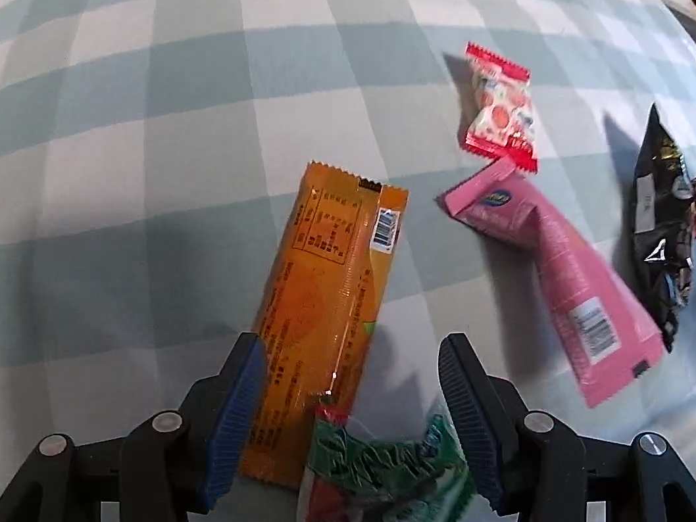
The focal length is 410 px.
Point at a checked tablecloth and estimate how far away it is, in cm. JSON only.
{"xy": [35, 116], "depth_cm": 16.2}
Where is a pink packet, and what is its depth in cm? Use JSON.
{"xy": [555, 273], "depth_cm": 14.8}
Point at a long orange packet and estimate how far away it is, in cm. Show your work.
Location: (328, 293)
Opposite edges: (258, 313), (370, 343)
Apparent size = √((370 − 258)² + (343 − 313)²) = 116 px
Real size ≈ 4.4 cm
Depth = focal length × real size ÷ apparent size = 410 × 4.4 ÷ 116 = 15.6 cm
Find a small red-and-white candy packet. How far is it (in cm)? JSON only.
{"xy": [499, 112], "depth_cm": 19.7}
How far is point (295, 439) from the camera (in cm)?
13.2
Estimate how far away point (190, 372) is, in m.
0.138
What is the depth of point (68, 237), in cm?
14.6
